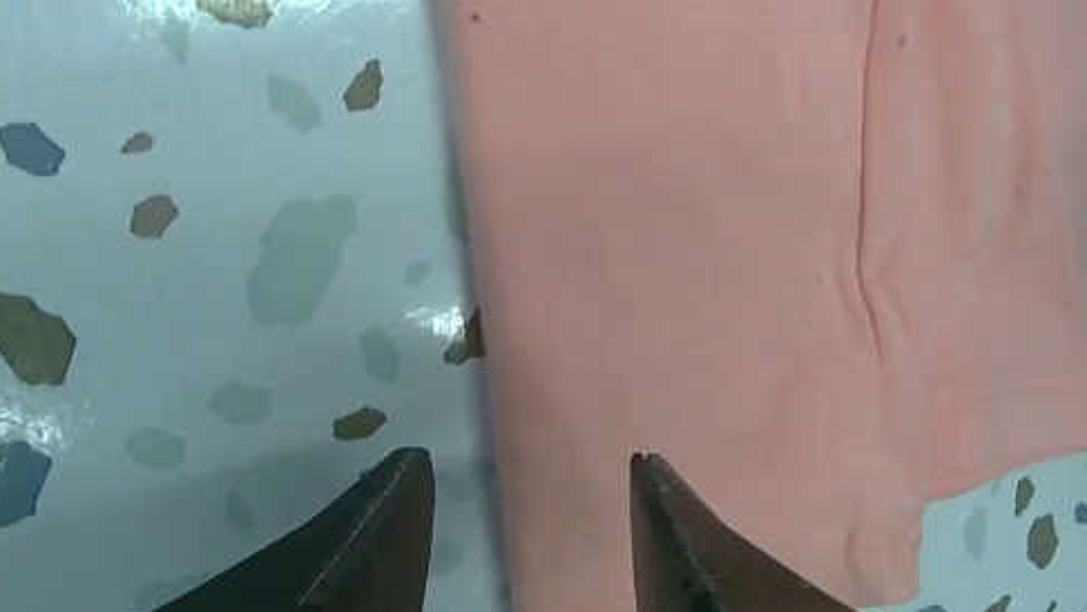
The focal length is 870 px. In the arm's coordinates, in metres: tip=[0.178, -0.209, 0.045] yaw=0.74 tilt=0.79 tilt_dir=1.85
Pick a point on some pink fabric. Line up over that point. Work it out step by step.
Pink fabric: pixel (809, 52)
Where the gripper would land: (462, 419)
Gap right in the picture ≈ 0.078 m
Gap up in the picture ≈ 0.078 m
Picture right, in the arm's axes = (cos(yaw), sin(yaw)) = (cos(0.74), sin(0.74)) = (0.738, 0.674)
Picture up, in the arm's axes = (-sin(yaw), cos(yaw)) = (-0.674, 0.738)
Move = gap right × picture right + gap up × picture up = 0.078 × (0.738, 0.674) + 0.078 × (-0.674, 0.738) = (0.005, 0.110) m
New position = tip + move = (0.178, -0.209) + (0.005, 0.110) = (0.183, -0.099) m
Length of the move = √(0.005² + 0.110²) = 0.110 m
Lined up to begin with (within 0.02 m)? 0.110 ≥ 0.02, so no
